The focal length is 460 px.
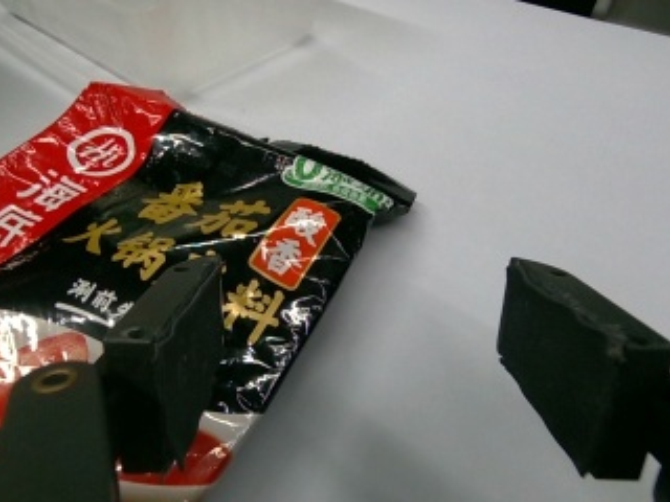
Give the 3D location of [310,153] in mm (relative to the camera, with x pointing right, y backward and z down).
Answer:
(-10, -194, -42)

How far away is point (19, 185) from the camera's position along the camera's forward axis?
0.17 m

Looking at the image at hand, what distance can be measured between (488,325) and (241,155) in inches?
4.39

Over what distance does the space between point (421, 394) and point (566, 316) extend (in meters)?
0.08

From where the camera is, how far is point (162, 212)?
0.519 ft

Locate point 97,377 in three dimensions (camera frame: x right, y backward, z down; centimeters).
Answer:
(-3.2, -6.1, 1.7)

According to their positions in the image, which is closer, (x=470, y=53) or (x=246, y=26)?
(x=246, y=26)

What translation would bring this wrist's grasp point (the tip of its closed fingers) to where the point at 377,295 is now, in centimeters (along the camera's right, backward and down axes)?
(1.2, -6.0, 1.1)

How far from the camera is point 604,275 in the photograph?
18.2cm

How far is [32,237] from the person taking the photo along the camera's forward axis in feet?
0.49

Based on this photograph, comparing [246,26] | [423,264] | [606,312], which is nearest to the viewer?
[606,312]

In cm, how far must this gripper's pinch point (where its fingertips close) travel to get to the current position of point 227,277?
4.5

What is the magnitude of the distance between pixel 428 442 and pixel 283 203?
8.9cm

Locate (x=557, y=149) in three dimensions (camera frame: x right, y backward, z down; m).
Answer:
(0.113, -0.234, -0.051)

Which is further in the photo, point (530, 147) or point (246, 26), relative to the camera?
point (246, 26)

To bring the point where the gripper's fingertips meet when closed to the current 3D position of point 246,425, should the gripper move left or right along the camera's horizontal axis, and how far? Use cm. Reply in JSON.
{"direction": "left", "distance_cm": 2.7}

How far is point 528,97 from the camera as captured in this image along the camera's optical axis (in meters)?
0.27

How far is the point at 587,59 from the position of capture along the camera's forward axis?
0.982ft

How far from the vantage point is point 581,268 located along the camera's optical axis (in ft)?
0.60

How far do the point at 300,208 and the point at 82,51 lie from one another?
0.22m

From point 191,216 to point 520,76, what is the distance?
0.23 m

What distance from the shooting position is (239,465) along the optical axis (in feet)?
0.44

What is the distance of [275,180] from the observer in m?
0.17

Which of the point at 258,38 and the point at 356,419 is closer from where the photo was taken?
the point at 356,419

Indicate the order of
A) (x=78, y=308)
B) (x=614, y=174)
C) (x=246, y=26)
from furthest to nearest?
(x=246, y=26) → (x=614, y=174) → (x=78, y=308)

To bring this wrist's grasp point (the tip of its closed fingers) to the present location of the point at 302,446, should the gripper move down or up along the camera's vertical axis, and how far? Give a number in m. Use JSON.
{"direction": "down", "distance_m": 0.053}

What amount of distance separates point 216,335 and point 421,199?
0.463ft
